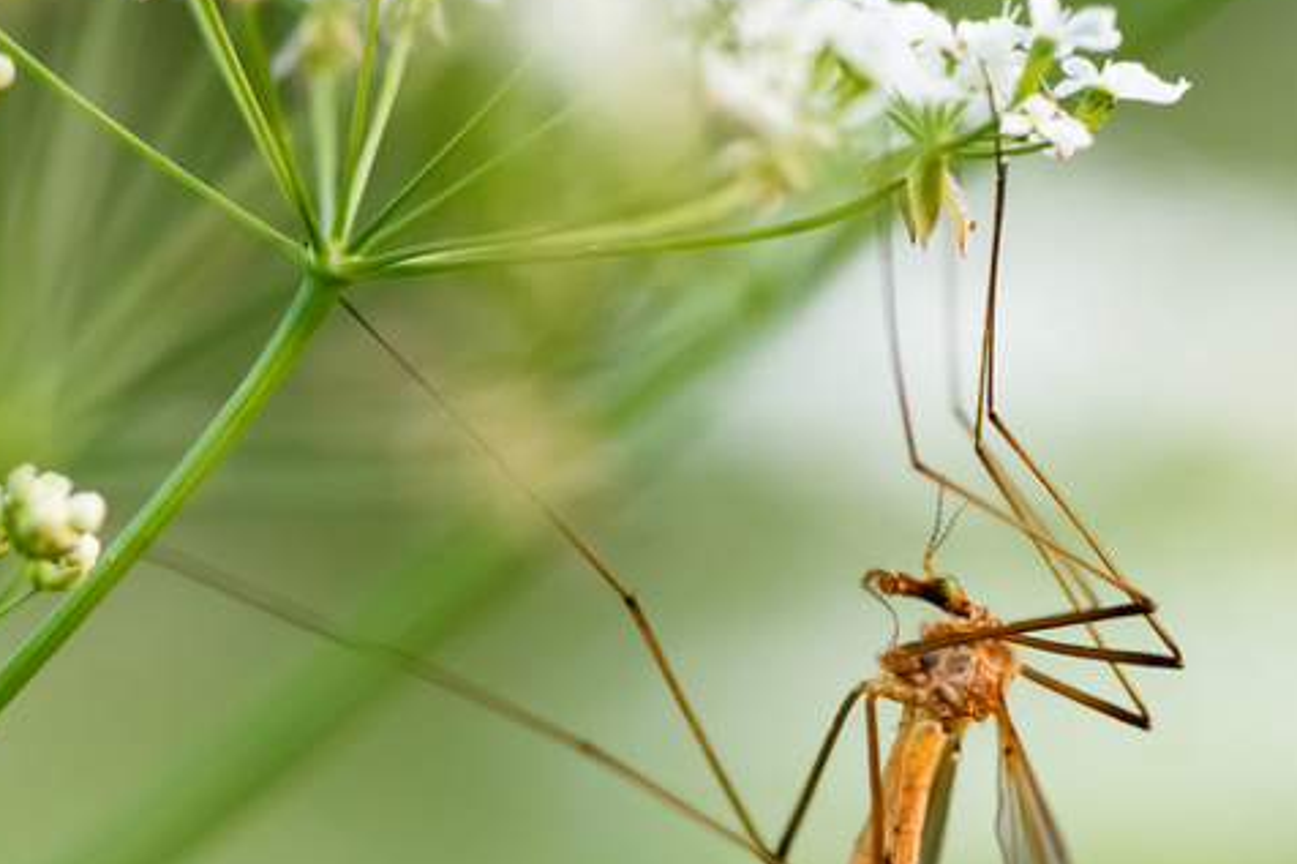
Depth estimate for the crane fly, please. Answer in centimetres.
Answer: 12.7 cm.
